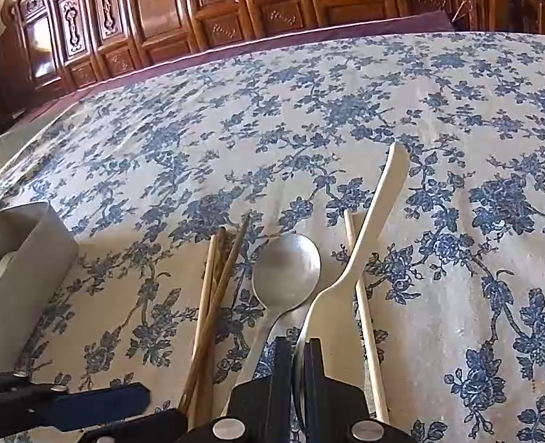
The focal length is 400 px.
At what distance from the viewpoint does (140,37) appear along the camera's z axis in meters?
1.394

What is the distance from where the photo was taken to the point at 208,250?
0.947 ft

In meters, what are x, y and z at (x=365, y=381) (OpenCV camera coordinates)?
(0.045, 0.078, 0.181)

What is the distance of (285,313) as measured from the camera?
0.228m

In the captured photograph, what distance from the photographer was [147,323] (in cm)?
25.2

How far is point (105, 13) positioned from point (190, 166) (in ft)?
4.628

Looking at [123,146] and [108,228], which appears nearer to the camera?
[108,228]

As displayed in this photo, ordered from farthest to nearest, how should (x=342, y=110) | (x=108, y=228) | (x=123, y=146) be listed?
(x=123, y=146) → (x=342, y=110) → (x=108, y=228)

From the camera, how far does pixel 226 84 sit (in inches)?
22.79

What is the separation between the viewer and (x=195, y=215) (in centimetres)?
32.9

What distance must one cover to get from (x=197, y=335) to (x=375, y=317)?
0.345 ft

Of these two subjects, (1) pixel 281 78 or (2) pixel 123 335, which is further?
(1) pixel 281 78

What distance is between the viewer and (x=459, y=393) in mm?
161

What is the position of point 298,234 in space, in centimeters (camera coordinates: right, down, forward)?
(1.6, 0.8, 25.4)

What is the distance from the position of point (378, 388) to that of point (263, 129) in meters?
0.310

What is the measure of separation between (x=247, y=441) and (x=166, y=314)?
192mm

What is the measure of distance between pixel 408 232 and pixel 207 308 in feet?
0.457

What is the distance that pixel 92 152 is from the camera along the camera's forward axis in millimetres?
533

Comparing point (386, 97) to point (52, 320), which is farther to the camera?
point (386, 97)

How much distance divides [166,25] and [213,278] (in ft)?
4.544

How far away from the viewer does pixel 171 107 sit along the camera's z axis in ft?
1.860

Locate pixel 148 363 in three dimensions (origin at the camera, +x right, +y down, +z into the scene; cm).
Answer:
(-7.7, 8.5, 22.6)

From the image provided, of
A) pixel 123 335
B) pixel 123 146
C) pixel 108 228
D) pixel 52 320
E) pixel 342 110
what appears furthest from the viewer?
pixel 123 146
